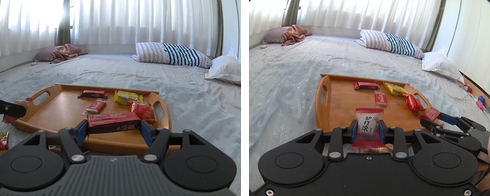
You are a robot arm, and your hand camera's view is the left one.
The distance from the camera to pixel (75, 2) is 1.356 m.
The distance between the lens and the glossy dark-red bar @ (114, 122) is 0.130 m.
The picture puts pixel (80, 18) at a depth of 1.471 m.
Depth-wise, of pixel (31, 75) and pixel (130, 148), the nearer is pixel (130, 148).
distance from the glossy dark-red bar @ (114, 122) to pixel (80, 18) is roughly 1.860 m
Measured from the camera, pixel (32, 88) is 0.408 m away.
The estimated depth of pixel (104, 21) from the camera is 1.479 m.
